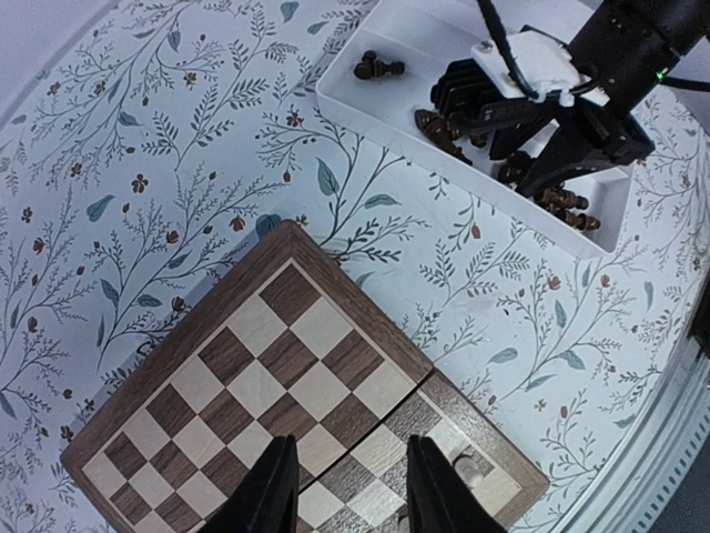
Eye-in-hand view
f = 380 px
- line length pixel column 443, row 81 to pixel column 368, row 204 (centimeters): 13
- camera range to pixel column 368, row 204 (centimeters): 28
- pixel column 443, row 81 depth value (centimeters): 16
- distance from camera to pixel column 152, row 465 (centimeters): 23
- sensor-to-pixel column 211, row 319 distance (centimeters): 24
- farther item, pixel column 27, row 233 vs pixel column 485, row 107: pixel column 27, row 233
